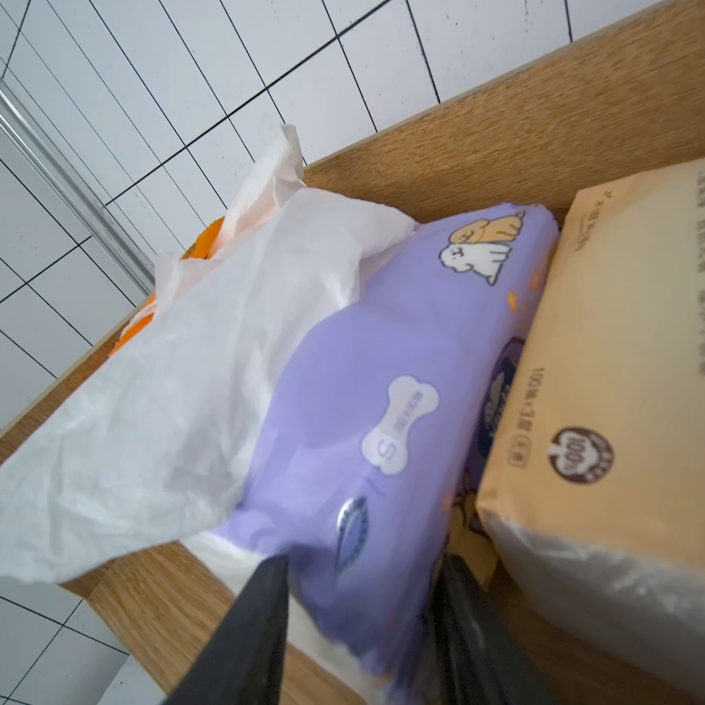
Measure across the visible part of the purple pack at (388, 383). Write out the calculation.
Actual size ≈ 12.1 cm
Endpoints: (310, 614), (444, 219)
Size in pixels = √((444 - 310)² + (614 - 219)²) = 417 px
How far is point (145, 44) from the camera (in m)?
0.361
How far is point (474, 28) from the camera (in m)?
0.233
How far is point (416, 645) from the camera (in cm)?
8.3
